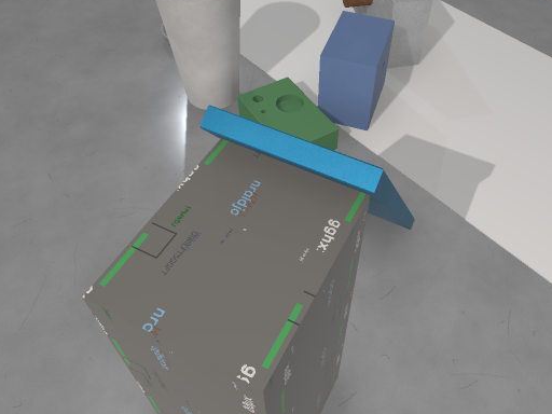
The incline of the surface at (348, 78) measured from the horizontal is 90°.
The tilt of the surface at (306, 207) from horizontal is 0°.
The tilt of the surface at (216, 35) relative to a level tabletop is 85°.
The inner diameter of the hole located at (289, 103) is 24 millimeters.
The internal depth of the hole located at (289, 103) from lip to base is 6 millimeters.
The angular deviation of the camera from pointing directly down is 38°.
